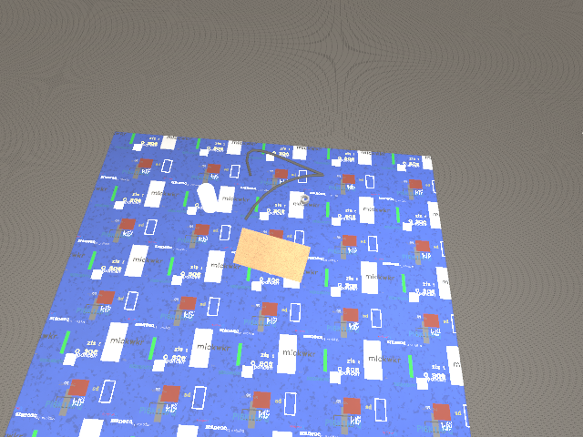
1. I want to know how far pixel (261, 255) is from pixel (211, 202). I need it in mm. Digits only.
156
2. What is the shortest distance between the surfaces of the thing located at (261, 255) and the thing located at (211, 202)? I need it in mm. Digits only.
87
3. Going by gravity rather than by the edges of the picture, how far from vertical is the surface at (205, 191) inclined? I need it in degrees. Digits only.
89
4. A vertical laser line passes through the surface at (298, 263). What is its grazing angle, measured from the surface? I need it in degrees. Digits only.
60
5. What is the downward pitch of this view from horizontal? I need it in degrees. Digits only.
63
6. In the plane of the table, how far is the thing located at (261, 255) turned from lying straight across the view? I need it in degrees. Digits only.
16
